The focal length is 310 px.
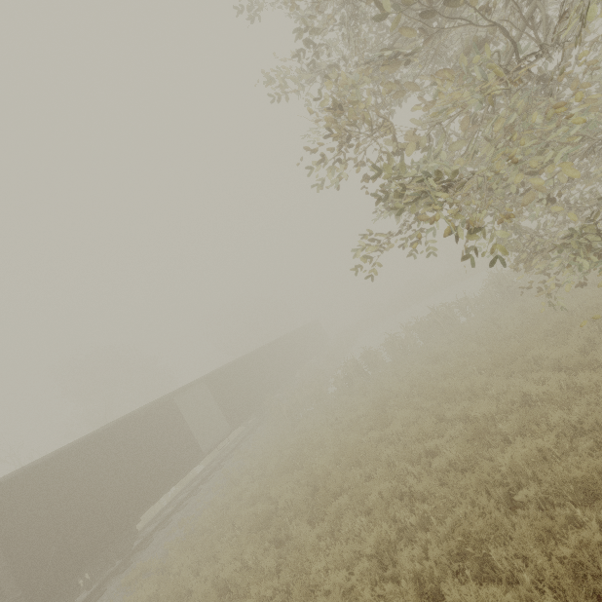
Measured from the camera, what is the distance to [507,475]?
5582 mm

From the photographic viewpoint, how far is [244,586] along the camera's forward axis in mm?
6764

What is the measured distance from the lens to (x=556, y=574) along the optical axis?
3608mm

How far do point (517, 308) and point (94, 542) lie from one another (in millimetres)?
18579

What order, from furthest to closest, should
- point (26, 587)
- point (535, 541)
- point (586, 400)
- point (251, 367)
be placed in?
point (251, 367)
point (26, 587)
point (586, 400)
point (535, 541)

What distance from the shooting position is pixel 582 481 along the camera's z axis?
506 cm

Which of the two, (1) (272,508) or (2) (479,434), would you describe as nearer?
(2) (479,434)

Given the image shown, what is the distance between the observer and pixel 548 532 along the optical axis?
4652 mm

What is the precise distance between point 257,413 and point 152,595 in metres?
14.2

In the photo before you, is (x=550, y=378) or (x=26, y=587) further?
(x=26, y=587)

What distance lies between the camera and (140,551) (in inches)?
467

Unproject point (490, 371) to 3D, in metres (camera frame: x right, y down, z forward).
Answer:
(6.22, 2.34, 10.23)

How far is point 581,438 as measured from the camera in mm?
5679

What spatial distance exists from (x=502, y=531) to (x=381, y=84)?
744 cm

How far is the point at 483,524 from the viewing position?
4.68 meters

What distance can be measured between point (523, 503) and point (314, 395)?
562 inches

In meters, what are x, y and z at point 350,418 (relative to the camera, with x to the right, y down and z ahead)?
(2.05, 4.93, 12.96)

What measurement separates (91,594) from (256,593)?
8240 millimetres

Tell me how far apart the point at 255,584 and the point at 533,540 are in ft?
17.2

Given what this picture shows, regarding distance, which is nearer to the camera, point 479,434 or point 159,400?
point 479,434

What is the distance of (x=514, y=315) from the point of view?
13567 mm

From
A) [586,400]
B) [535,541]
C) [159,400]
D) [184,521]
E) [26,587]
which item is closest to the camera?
[535,541]
